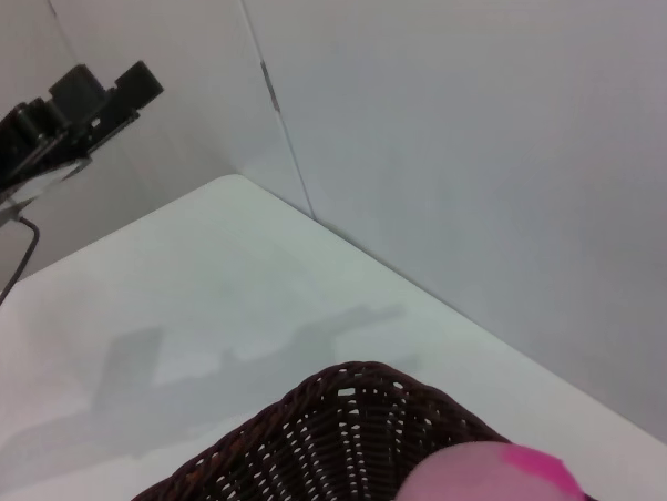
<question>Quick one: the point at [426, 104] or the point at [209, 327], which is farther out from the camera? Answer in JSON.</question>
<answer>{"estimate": "point at [209, 327]"}</answer>
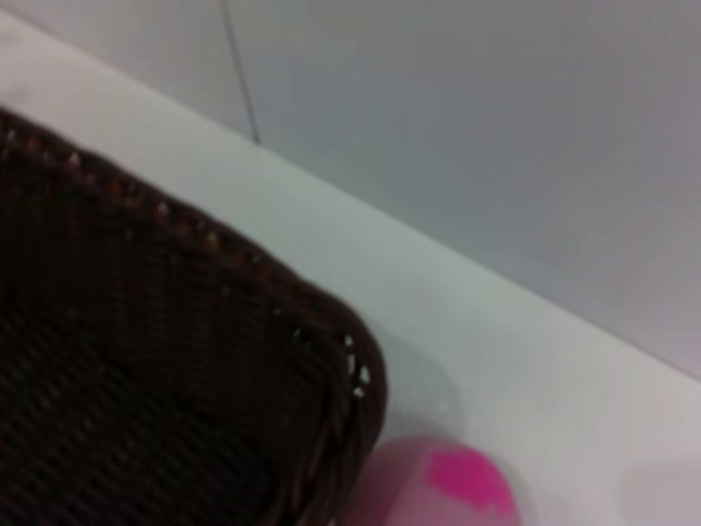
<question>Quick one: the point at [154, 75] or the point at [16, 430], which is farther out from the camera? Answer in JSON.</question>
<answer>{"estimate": "point at [154, 75]"}</answer>
